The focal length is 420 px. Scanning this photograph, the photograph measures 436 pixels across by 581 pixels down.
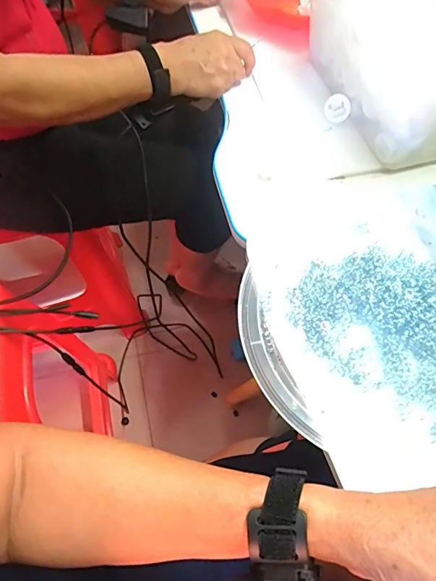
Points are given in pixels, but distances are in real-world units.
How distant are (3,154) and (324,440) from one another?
0.573 meters

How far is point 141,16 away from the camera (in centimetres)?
69.8

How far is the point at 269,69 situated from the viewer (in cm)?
60.1

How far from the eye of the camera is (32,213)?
689 millimetres

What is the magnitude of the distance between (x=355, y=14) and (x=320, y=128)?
4.87 inches

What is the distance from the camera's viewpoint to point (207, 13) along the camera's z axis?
0.721 metres

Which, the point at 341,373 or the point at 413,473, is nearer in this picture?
the point at 413,473

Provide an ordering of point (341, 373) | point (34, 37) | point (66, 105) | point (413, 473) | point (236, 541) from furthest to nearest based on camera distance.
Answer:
1. point (34, 37)
2. point (66, 105)
3. point (341, 373)
4. point (413, 473)
5. point (236, 541)

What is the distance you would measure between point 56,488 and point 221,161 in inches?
15.71

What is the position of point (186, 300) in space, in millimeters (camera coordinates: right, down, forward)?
(-74, 40, 1160)

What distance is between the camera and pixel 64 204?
68.1cm

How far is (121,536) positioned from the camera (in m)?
0.249

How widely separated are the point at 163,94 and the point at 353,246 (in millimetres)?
347

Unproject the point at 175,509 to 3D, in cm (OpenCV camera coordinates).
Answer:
(-2.4, 13.7, 25.0)

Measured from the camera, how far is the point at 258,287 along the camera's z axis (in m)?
0.344

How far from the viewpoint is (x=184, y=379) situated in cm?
107.1

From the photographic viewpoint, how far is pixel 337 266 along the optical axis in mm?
358

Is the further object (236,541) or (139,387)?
(139,387)

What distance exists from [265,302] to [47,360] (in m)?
0.891

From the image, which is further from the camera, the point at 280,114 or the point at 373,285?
the point at 280,114

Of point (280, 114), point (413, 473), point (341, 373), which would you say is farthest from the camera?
point (280, 114)

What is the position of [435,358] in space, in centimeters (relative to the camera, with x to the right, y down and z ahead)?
(17.6, 5.6, 31.0)

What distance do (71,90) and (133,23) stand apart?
304 mm
